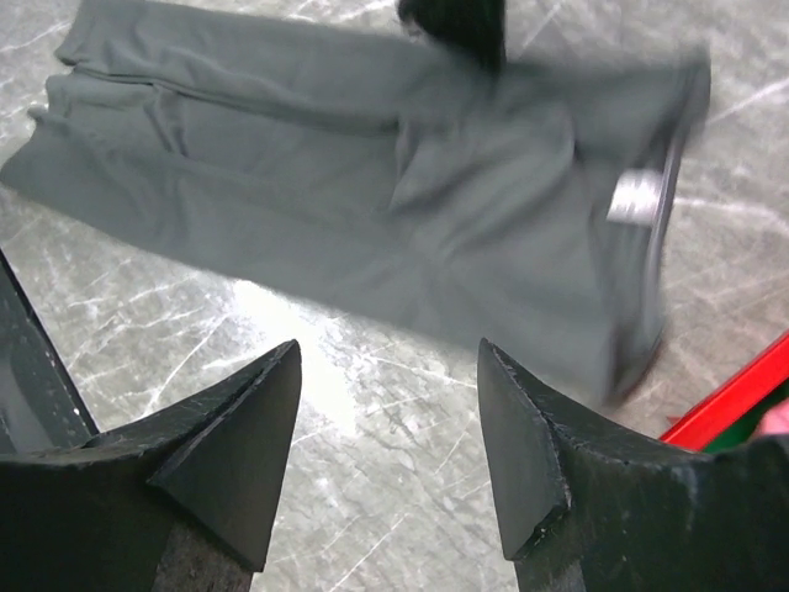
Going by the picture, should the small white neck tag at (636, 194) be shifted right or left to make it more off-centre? right
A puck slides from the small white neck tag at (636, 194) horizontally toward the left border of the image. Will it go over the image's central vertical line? yes
